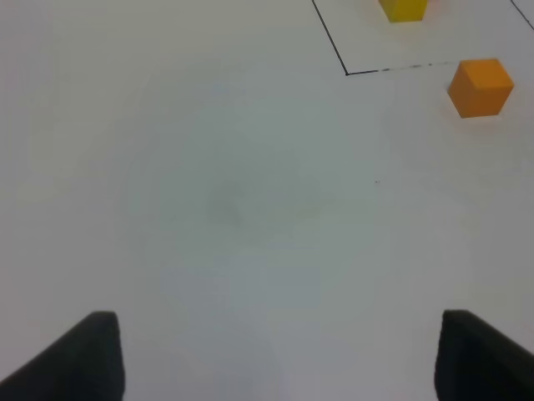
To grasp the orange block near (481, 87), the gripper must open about 5.8 cm.
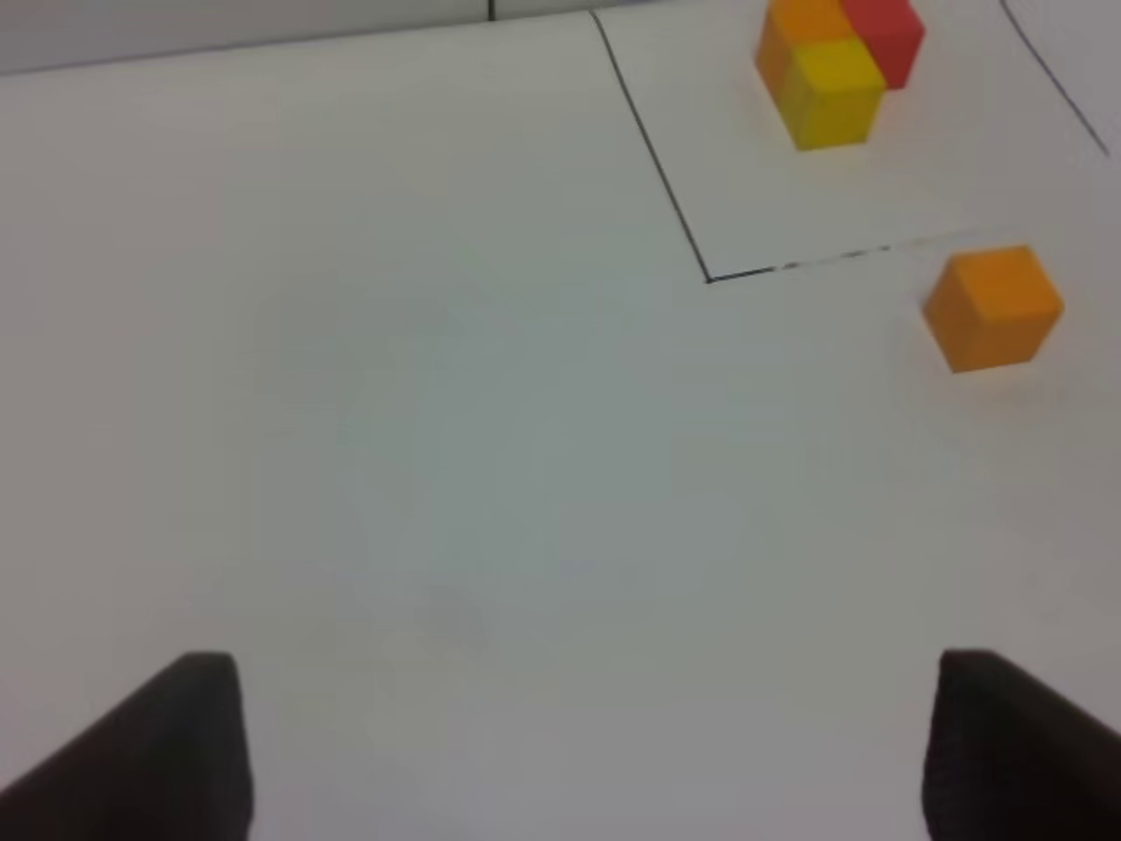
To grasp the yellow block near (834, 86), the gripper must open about 5.8 cm.
